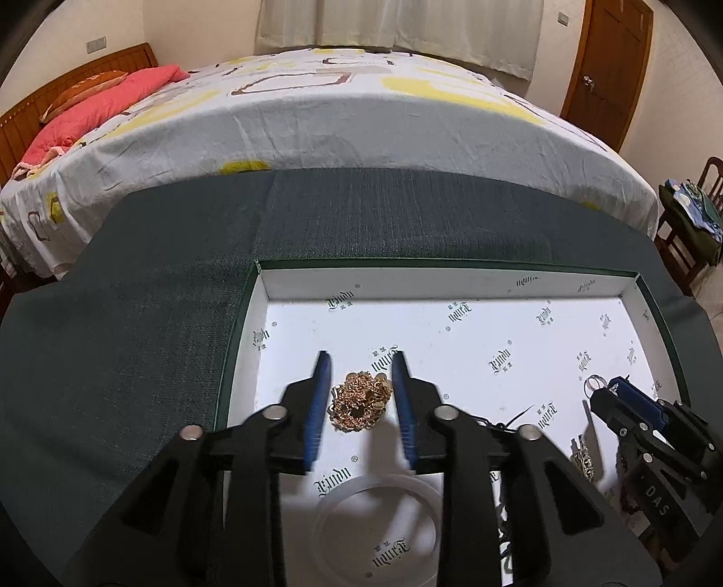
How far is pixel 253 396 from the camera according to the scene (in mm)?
131

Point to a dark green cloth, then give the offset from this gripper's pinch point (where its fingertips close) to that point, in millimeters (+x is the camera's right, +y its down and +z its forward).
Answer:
(136, 339), offset (-159, -1, 17)

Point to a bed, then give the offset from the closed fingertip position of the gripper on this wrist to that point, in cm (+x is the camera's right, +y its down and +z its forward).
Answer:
[339, 118], offset (-2.8, -25.3, 17.0)

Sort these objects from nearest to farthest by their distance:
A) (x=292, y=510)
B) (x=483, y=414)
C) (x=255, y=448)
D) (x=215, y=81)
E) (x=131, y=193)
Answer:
(x=255, y=448), (x=292, y=510), (x=483, y=414), (x=131, y=193), (x=215, y=81)

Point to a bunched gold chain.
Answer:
[359,401]

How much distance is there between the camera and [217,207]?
0.857 feet

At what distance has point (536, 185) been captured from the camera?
33.8 cm

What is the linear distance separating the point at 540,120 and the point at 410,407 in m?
0.49

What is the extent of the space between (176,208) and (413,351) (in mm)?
296

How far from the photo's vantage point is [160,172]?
0.32 meters

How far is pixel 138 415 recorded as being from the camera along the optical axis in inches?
4.59

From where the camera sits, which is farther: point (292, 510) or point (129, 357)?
point (129, 357)

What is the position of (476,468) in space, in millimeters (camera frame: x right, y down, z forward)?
(29, 45, 56)

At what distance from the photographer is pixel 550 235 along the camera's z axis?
10.27 inches

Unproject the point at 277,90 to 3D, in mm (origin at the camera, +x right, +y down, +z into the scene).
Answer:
(-131, -314, 336)

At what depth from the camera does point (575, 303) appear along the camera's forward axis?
181mm

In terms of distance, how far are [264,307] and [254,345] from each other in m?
0.03

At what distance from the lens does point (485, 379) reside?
14.5cm

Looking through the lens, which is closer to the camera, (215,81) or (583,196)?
(583,196)

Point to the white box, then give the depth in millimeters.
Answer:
[451, 282], 168 millimeters

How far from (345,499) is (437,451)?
0.07 metres
